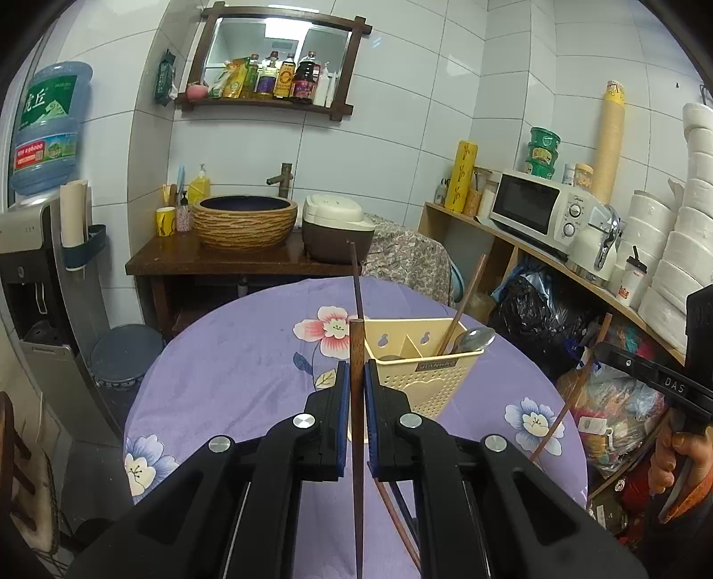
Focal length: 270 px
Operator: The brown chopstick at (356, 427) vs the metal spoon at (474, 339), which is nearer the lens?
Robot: brown chopstick
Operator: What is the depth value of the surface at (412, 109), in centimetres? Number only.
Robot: 108.8
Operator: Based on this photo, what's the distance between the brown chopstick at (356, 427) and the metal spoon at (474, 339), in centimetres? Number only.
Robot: 22.9
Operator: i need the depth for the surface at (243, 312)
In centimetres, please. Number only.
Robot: 51.9
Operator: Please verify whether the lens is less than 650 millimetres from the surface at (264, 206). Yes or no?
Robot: No
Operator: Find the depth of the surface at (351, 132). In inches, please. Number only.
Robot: 42.2
